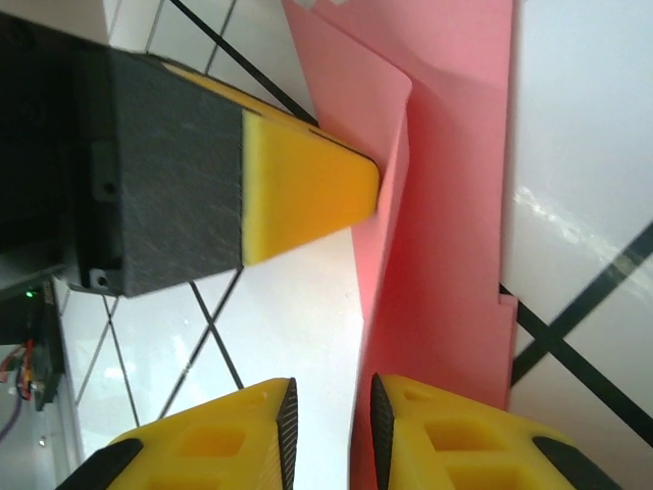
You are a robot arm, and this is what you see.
<question>Which of these is closer to the viewer: the point at [393, 107] or the point at [598, 419]? Return JSON.</question>
<answer>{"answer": "point at [598, 419]"}</answer>
<question>Which sits in front relative to the camera, the point at [401, 440] or the point at [51, 264]? Return JSON.</question>
<answer>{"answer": "point at [401, 440]"}</answer>
<question>What's the camera depth reading for the point at [141, 233] (cm)? Return JSON.</question>
<answer>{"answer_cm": 9.6}</answer>
<question>Tell me how far into the scene the point at [181, 238] sits, measured from the camera. Give it in cm. Return JSON.</question>
<answer>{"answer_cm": 9.5}</answer>
<question>Depth estimate for the point at [183, 381], please. Give it in cm. Return JSON.</question>
<answer>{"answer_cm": 19.9}</answer>
